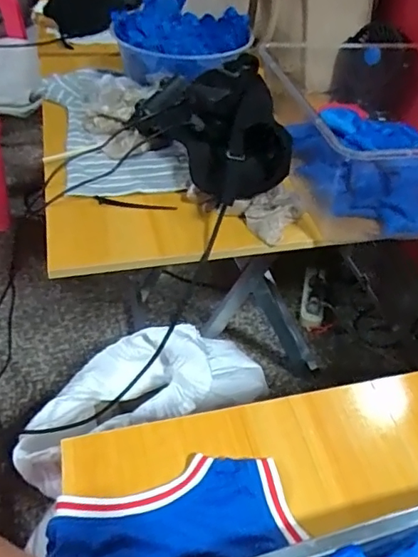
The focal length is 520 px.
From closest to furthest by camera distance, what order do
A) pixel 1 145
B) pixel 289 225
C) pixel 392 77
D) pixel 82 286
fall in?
pixel 289 225
pixel 392 77
pixel 82 286
pixel 1 145

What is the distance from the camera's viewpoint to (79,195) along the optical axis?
26.90 inches

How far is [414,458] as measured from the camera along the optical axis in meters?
0.457

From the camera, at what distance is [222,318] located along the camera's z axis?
0.920 m

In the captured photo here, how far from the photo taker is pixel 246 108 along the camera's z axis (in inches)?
26.82

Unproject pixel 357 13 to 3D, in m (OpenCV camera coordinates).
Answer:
(0.310, -0.551, 1.039)

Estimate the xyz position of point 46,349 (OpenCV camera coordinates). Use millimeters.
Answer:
(-376, 164, 1228)

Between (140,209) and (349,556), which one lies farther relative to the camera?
(140,209)

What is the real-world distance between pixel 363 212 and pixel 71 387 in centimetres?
53.8

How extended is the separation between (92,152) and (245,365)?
0.430 meters

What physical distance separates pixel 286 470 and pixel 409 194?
0.420m

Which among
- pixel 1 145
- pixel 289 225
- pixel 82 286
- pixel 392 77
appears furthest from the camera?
pixel 1 145

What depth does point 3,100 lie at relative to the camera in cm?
151.3

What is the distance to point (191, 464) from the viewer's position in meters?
0.443

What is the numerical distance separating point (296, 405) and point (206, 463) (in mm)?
110

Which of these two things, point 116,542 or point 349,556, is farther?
point 116,542

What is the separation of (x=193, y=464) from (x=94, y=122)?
58.5 centimetres

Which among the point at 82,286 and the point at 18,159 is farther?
the point at 18,159

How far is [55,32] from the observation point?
1475mm

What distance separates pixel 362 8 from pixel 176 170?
614 mm

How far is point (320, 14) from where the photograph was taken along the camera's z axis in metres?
1.034

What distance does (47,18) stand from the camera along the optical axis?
161.5 cm

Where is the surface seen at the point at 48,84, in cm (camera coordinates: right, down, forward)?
(-29.8, -36.2, 96.5)
